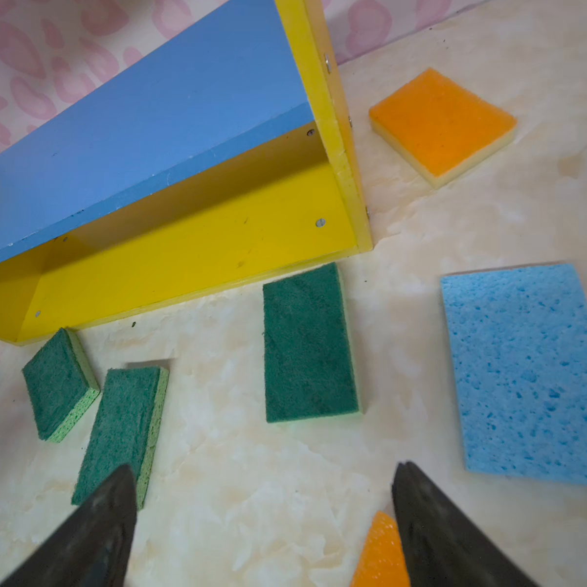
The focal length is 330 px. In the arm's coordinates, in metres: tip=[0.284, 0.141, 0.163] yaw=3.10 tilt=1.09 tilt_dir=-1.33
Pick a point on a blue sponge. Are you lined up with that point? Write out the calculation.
Blue sponge: pixel (532, 375)
Spot straight below the gripper: (371, 499)
Error right in the picture ≈ 0.105 m
Error up in the picture ≈ 0.056 m
Picture right, in the arm's axes = (cos(yaw), sin(yaw)) = (cos(3.10), sin(3.10)) = (-0.999, 0.042)
Picture up, in the arm's axes = (-sin(yaw), cos(yaw)) = (-0.042, -0.999)
Move = error right * picture right + error up * picture up = 0.105 * (-0.999, 0.042) + 0.056 * (-0.042, -0.999) = (-0.107, -0.052) m
New position = tip + move = (0.284, 0.141) + (-0.107, -0.052) = (0.177, 0.089) m
Distance to move = sqrt((-0.107)^2 + (-0.052)^2) = 0.119 m
Lined up (within 0.02 m)? 0.119 >= 0.02, so no
